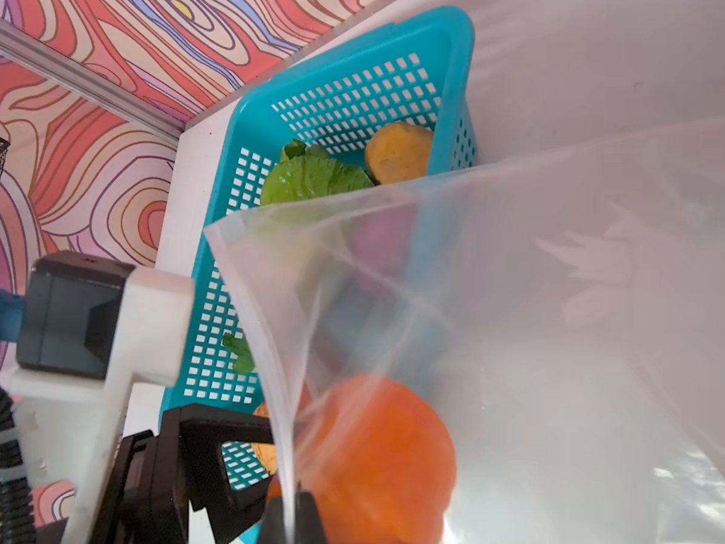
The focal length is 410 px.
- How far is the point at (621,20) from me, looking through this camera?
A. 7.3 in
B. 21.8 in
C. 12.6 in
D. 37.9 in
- C.
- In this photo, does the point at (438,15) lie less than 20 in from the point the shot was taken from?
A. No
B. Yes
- B.
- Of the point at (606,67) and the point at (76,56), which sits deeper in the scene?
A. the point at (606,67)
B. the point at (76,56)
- B.
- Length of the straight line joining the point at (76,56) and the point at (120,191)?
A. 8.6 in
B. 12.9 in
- A.
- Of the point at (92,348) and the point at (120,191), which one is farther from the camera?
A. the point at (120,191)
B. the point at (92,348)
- A.
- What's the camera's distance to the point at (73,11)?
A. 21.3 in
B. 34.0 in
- A.
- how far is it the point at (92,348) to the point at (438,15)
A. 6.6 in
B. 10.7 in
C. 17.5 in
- B.
